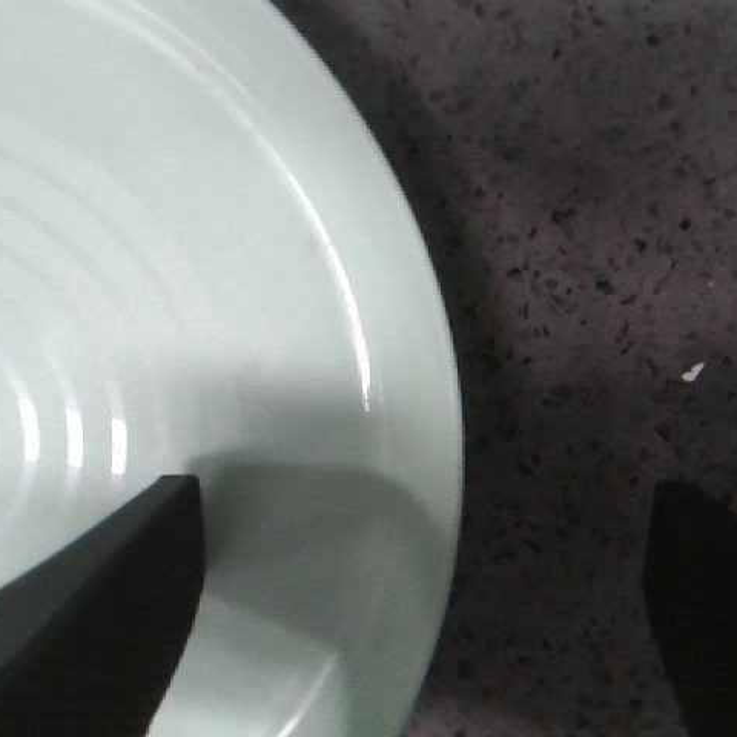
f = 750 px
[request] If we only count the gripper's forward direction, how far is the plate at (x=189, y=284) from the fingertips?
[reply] About 0.020 metres.
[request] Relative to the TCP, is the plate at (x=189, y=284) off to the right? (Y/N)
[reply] N
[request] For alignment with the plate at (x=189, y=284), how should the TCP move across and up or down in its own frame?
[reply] 0.040 metres to the left and 0.035 metres up.
